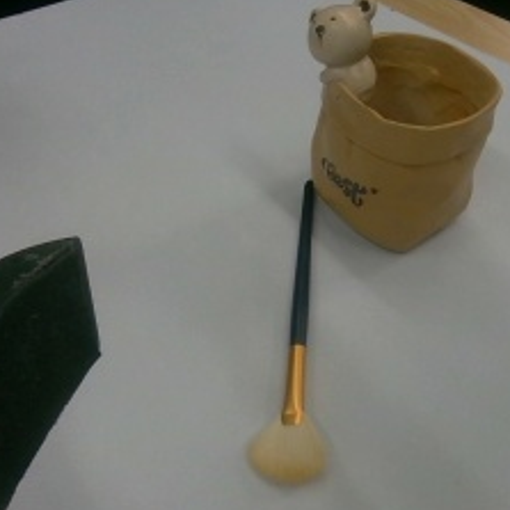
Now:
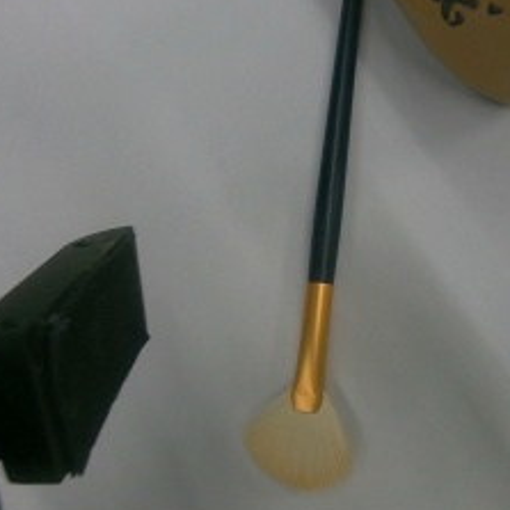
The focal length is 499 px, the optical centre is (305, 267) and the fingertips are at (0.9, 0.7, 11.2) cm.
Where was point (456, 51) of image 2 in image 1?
[364, 220]
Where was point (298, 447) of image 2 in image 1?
[287, 449]
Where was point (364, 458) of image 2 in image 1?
[339, 464]
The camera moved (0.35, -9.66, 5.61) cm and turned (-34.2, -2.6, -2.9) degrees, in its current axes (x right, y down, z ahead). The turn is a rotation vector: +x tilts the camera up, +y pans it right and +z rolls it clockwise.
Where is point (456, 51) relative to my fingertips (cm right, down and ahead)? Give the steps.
Same point in image 1: (364, 220)
Lens distortion: small
Corrected for the turn = (364, 220) rotated by (34.2, 2.6, 2.9) degrees = (421, -142)
Shift in y = -142 - 51 = -193 px
Pixels from centre = -142 - 267 = -409 px
Depth = (focal length · move down - pixels from centre · move ahead) / shift = (499 · (-9.66) - (-409) · 5.61) / (-193) = (-4820.34 - (-2294.49)) / (-193) = -2525.85 / (-193) = 13.1 cm
Right of the camera = (x - centre x) · depth / focal length = (456 - 305) · 13.1 / 499 = 4.0 cm
Down from the camera = (y - centre y) · depth / focal length = (51 - 267) · 13.1 / 499 = -5.7 cm
From the fingertips = (right, down, depth) - fingertips = (4.0, -5.7, 13.1) - (0.9, 0.7, 11.2) = (3.1, -6.4, 1.9) cm
Would the fingertips close on that exact spot? no
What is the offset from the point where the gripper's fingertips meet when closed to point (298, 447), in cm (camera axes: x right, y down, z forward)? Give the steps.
Same point in image 1: (287, 449)
Lens distortion: small
Corrected for the turn = (287, 449) rotated by (34.2, 2.6, 2.9) degrees = (309, 141)
Shift in y = 141 - 447 = -306 px
Pixels from centre = 141 - 267 = -126 px
Depth = (focal length · move down - pixels from centre · move ahead) / shift = (499 · (-9.66) - (-126) · 5.61) / (-306) = (-4820.34 - (-706.86)) / (-306) = -4113.48 / (-306) = 13.4 cm
Right of the camera = (x - centre x) · depth / focal length = (298 - 305) · 13.4 / 499 = -0.2 cm
Down from the camera = (y - centre y) · depth / focal length = (447 - 267) · 13.4 / 499 = 4.8 cm
From the fingertips = (right, down, depth) - fingertips = (-0.2, 4.8, 13.4) - (0.9, 0.7, 11.2) = (-1.1, 4.1, 2.2) cm
Would the fingertips close on that exact spot? no
